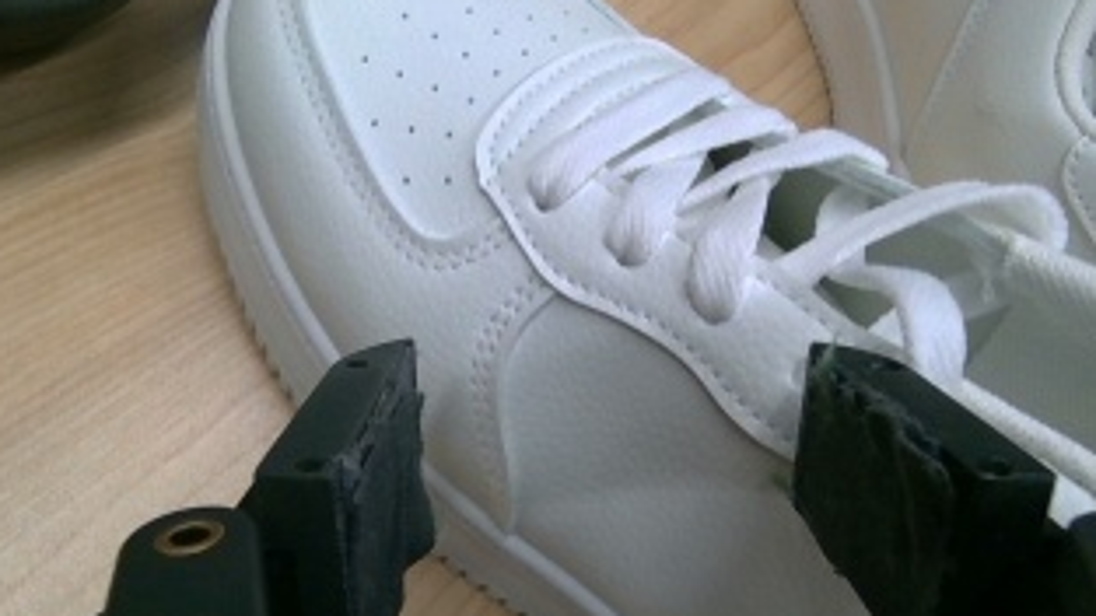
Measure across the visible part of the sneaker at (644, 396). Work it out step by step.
Real span ≈ 10.5 cm
Opposite edges: (509, 604), (817, 132)
Apparent span = √((817 - 509)² + (604 - 132)²) = 564 px
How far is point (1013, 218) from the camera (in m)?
0.117
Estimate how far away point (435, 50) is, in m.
0.139
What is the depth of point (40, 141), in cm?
16.7
